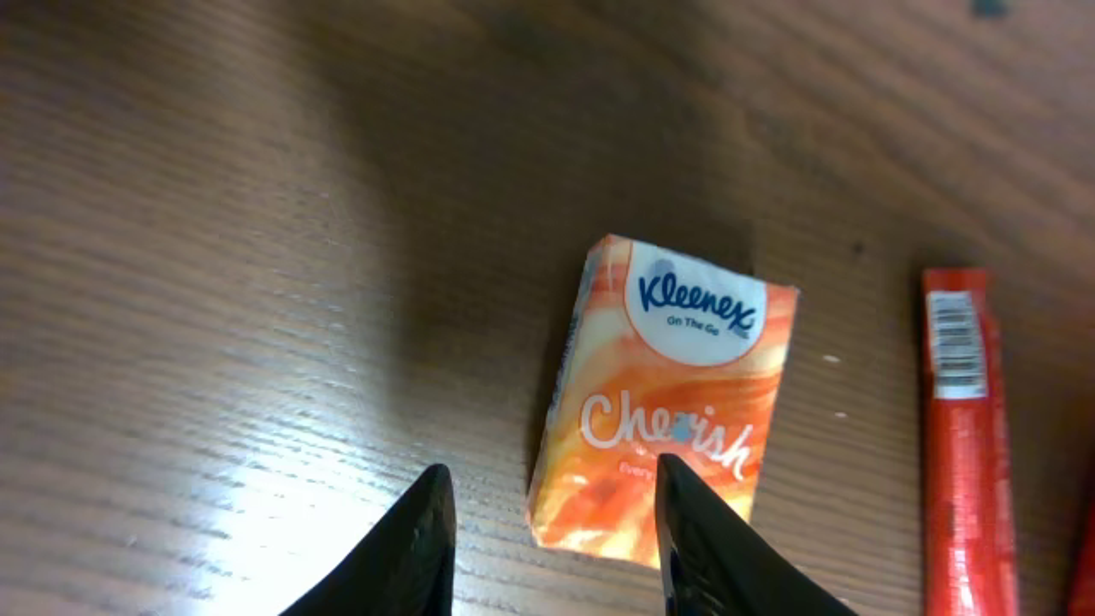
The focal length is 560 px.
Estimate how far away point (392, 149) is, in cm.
14.3
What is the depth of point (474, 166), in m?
0.15
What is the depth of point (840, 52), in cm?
17.1
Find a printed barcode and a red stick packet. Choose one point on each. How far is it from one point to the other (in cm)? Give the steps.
Printed barcode: pixel (952, 313), depth ~ 16.9 cm
Red stick packet: pixel (970, 589), depth ~ 16.8 cm
Offset across the image ~ 8.4 cm
Depth offset = 16.9 - 16.8 = 0.1 cm
Total distance = sqrt(offset across the image**2 + depth offset**2) = sqrt(8.4**2 + 0.1**2) = 8.4 cm
